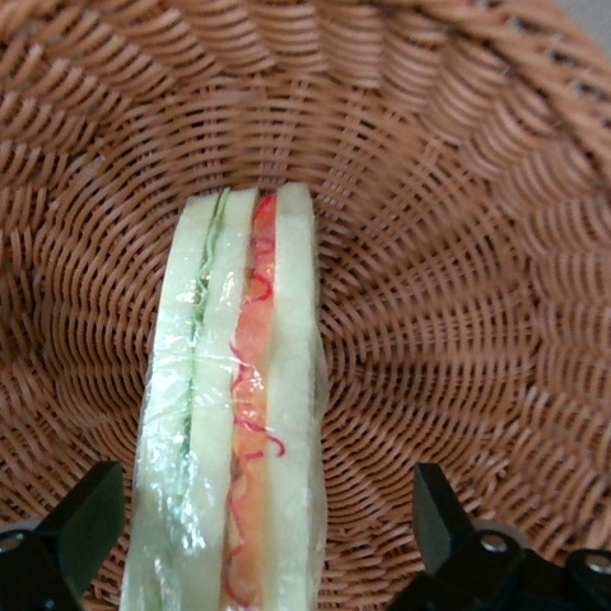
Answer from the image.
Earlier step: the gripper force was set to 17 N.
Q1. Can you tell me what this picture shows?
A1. A sandwich in clear plastic wrap, with green and orange-red fillings between white layers, sits in a brown woven basket with two black gripper jaws at the bottom of the view.

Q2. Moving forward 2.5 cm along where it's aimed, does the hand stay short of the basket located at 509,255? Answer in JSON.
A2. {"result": true}

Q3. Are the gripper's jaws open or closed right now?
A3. The gripper is open, with a wide gap between its two black jaws.

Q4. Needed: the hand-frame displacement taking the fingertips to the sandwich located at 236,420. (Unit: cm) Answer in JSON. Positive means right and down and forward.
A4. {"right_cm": -0.9, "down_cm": -2.6, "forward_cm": -2.0}

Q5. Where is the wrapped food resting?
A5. The wrapped sandwich is inside the brown woven basket.

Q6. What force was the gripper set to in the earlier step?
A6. The gripper force was set to 17 N.

